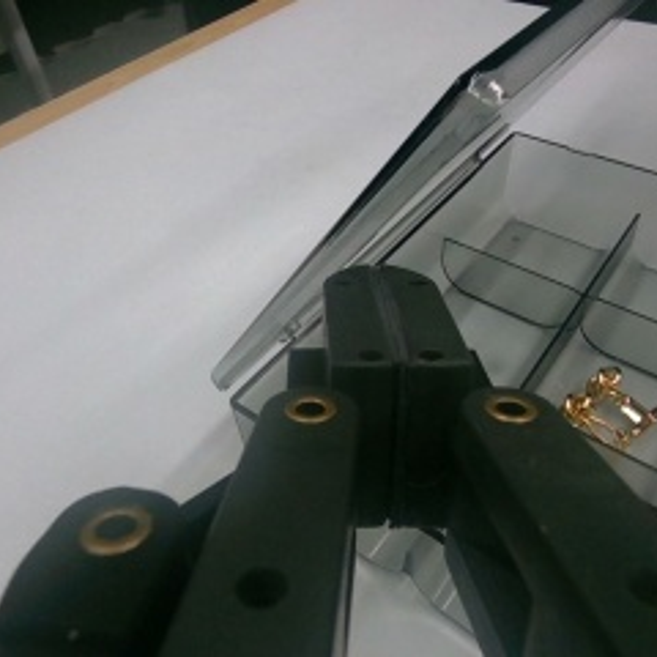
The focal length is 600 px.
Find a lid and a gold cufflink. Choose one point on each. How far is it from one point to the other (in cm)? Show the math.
Lid: at (496, 88), depth ≈ 11.0 cm
Gold cufflink: at (606, 401), depth ≈ 21.0 cm
Gap across the image ≈ 9.7 cm
Depth gap = 21.0 − 11.0 = 10.0 cm
Distance = √(gap across the image² + depth gap²) = √(9.7² + 10.0²) = 13.9 cm
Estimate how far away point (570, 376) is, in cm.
22.0
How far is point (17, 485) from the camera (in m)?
0.203
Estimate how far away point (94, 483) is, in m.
0.202
